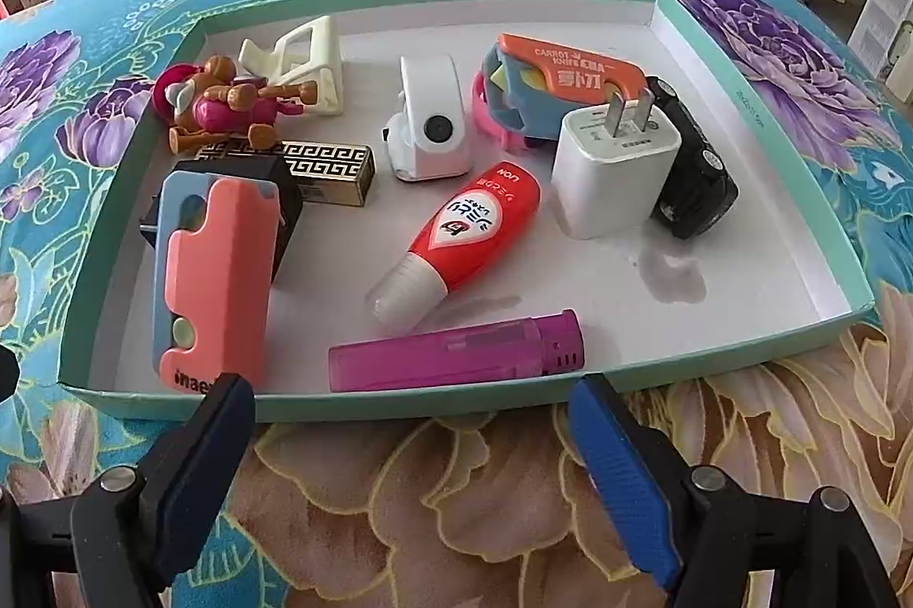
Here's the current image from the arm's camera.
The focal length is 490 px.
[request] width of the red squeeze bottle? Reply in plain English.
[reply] To grasp the red squeeze bottle, the gripper must open about 2.4 centimetres.
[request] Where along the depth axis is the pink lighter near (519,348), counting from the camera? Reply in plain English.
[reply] Looking through the camera, the pink lighter near (519,348) is about 14.5 centimetres away.
